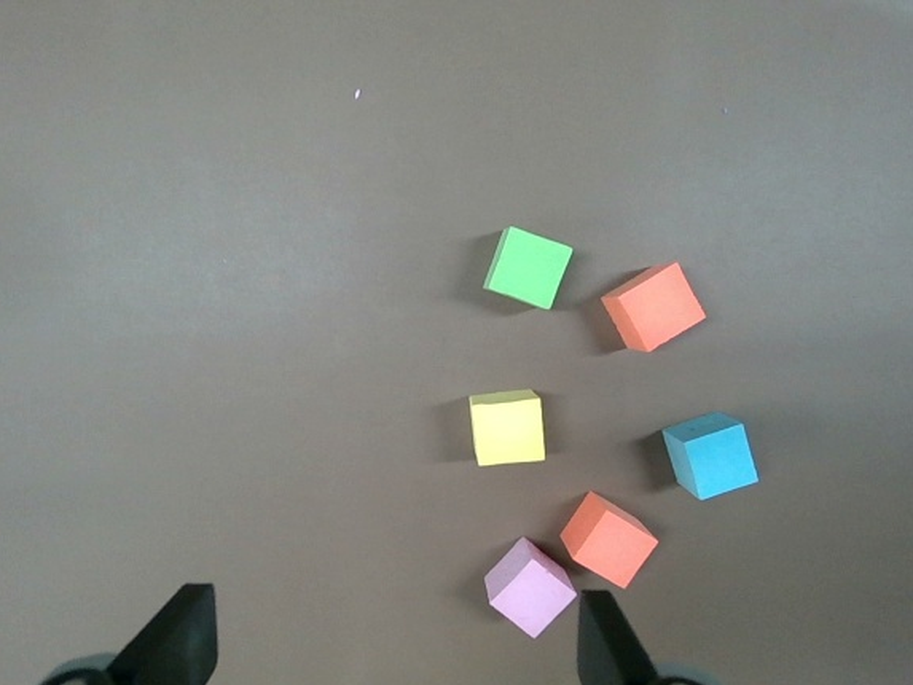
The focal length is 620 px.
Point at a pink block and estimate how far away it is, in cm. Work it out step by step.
Position in the image: (531, 587)
Edge pixels: (498, 561), (557, 615)
Apparent span = sqrt((557 - 498)^2 + (615 - 561)^2) = 80 px
Physical span: about 7.8 cm
Distance from the camera = focal length * physical span / apparent span = 620 * 7.8 / 80 = 60.5 cm
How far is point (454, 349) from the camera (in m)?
0.630
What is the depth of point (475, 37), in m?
0.585
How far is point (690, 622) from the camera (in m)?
0.674
